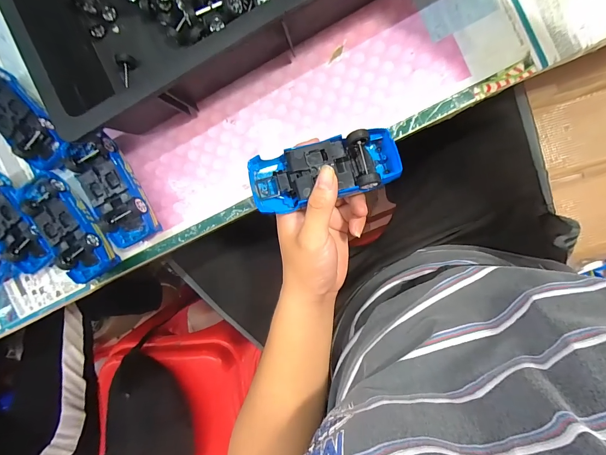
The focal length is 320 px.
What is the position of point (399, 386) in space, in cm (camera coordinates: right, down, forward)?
(8.1, 13.4, 26.5)

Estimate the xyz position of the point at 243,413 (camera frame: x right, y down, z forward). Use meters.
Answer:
(-0.065, 0.202, 0.342)

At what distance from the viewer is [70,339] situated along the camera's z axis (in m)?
0.717

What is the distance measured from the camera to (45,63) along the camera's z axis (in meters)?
0.301

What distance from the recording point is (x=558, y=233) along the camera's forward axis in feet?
1.344

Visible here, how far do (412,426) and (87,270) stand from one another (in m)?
0.382

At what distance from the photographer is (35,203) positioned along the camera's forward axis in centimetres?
36.8

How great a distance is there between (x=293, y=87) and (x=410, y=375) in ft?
1.017

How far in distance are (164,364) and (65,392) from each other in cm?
29.0

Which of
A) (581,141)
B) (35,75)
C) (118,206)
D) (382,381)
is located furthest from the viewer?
(581,141)

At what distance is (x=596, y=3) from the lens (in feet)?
1.008

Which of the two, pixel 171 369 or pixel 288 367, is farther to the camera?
pixel 171 369

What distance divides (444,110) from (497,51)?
0.252ft

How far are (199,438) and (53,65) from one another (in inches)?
24.76

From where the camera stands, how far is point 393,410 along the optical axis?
0.745ft

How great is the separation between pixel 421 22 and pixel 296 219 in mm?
248

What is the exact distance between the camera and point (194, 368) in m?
0.598

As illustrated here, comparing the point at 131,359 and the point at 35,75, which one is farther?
the point at 131,359

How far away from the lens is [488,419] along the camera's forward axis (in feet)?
0.644

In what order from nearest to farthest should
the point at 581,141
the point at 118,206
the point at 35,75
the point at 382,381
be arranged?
the point at 382,381
the point at 35,75
the point at 118,206
the point at 581,141

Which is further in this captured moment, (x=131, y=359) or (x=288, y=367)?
(x=131, y=359)

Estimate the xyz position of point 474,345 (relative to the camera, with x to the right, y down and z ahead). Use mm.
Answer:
(136, 94, 251)

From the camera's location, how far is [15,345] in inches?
31.42
